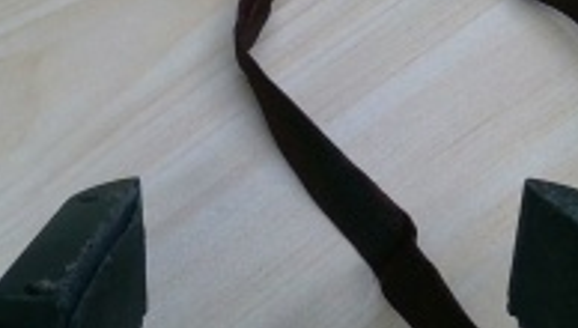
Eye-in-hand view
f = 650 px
- Estimate depth: point (213, 120). Give it in millimetres. Number only.
= 163
- Estimate depth: point (439, 204). Give it in millimetres. Number only.
= 154
- Estimate depth: point (364, 10). Give it in millimetres. Number only.
= 182
- Estimate depth: point (4, 129). Give it in millimetres. Number only.
= 160
- Estimate depth: point (332, 13). Give it in millimetres. Number only.
= 181
- Estimate depth: point (22, 216). Give it in millimetres. Number only.
= 149
